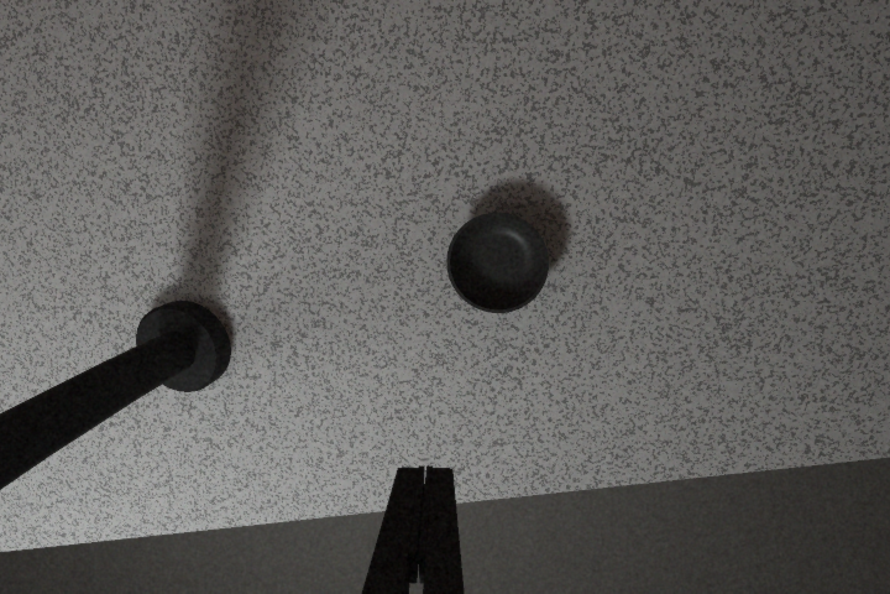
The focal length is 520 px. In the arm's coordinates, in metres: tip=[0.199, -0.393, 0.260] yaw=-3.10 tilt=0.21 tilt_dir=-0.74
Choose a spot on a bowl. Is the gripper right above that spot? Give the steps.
Bowl: pixel (497, 262)
Going straight down, the gripper lands at: (502, 271)
Offset right in the picture: about -0.005 m
Offset up in the picture: about 0.008 m
Picture right, in the arm's axes = (cos(yaw), sin(yaw)) = (cos(-3.10), sin(-3.10)) = (-0.999, -0.042)
Picture up, in the arm's axes = (-sin(yaw), cos(yaw)) = (0.042, -0.999)
Move = offset right * picture right + offset up * picture up = -0.005 * (-0.999, -0.042) + 0.008 * (0.042, -0.999) = (0.005, -0.008) m
Target = tip + move = (0.199, -0.393) + (0.005, -0.008) = (0.204, -0.401) m
Distance to move = sqrt(0.005^2 + (-0.008)^2) = 0.009 m
Lined up (within 0.02 m)? 0.009 < 0.02, so yes
